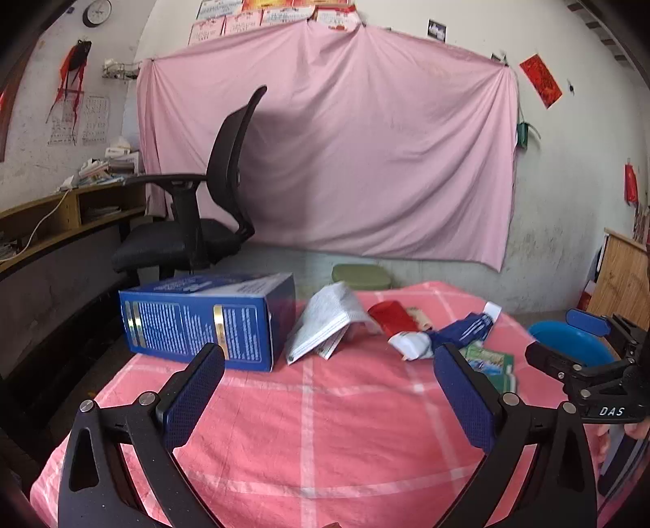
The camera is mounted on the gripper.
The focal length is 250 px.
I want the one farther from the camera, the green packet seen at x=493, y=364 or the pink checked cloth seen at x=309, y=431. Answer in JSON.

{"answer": "green packet"}

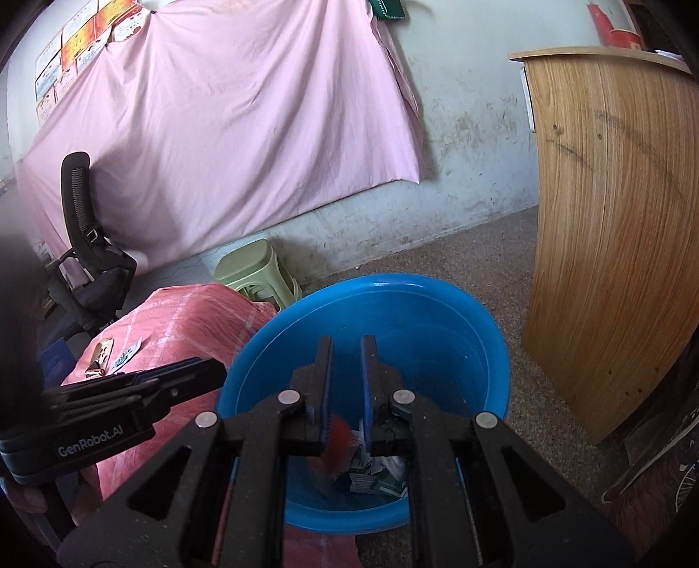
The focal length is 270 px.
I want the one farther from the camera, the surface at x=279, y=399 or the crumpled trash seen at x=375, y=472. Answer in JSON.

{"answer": "crumpled trash seen at x=375, y=472"}

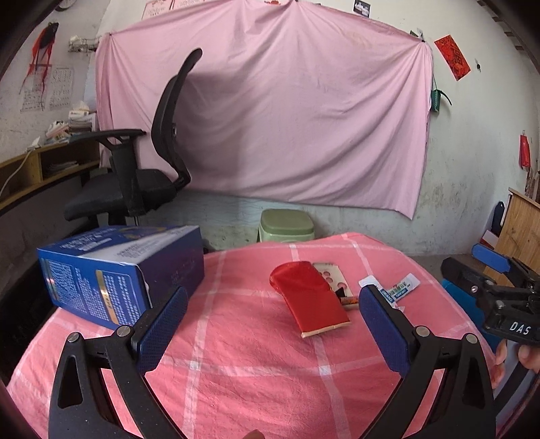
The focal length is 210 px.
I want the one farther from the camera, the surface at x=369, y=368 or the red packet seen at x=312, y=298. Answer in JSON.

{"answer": "red packet seen at x=312, y=298"}

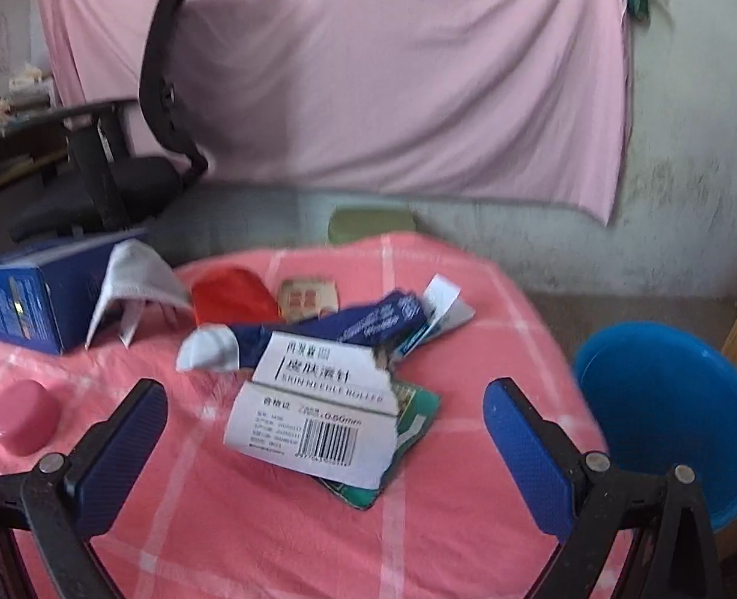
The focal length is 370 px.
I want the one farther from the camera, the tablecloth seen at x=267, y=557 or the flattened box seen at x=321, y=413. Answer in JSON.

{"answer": "flattened box"}

